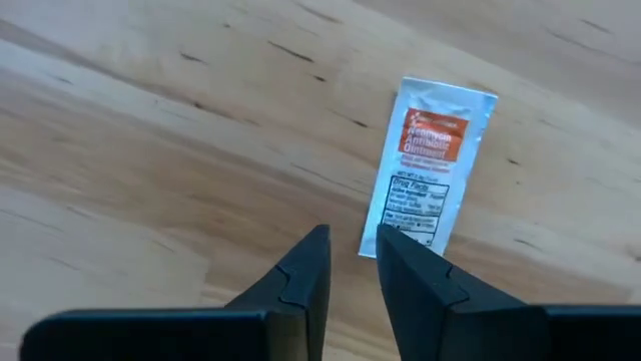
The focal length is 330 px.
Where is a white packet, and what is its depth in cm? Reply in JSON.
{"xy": [442, 111], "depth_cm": 10.8}
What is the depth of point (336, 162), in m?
0.110
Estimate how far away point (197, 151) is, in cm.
10.5
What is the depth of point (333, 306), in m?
0.124
